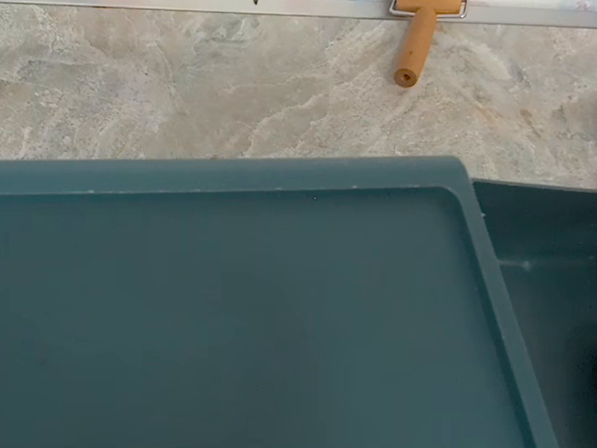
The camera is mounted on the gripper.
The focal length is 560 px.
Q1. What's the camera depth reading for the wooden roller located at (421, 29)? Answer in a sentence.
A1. The range from the camera to the wooden roller located at (421, 29) is 50.9 centimeters.

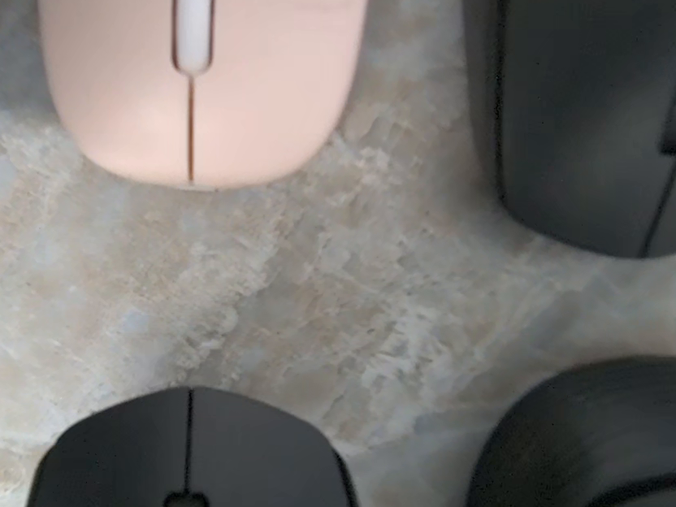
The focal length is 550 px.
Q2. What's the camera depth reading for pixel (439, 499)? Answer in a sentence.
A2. The range from the camera to pixel (439, 499) is 11.7 centimeters.

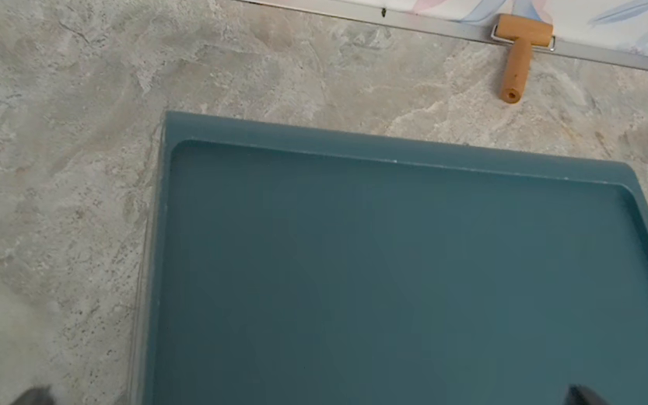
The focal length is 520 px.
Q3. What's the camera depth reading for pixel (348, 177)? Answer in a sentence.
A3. The range from the camera to pixel (348, 177) is 18.5 centimeters.

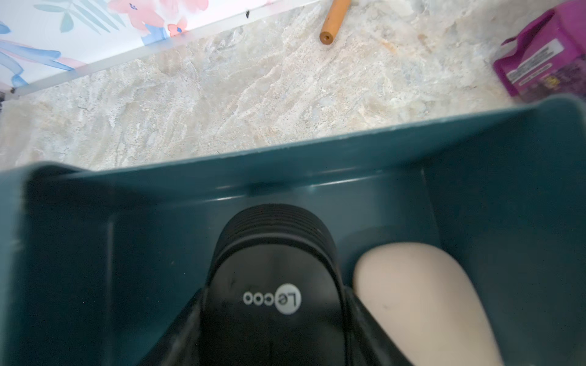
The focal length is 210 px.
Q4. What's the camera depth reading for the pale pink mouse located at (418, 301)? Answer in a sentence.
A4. The range from the camera to the pale pink mouse located at (418, 301) is 9.8 centimeters.

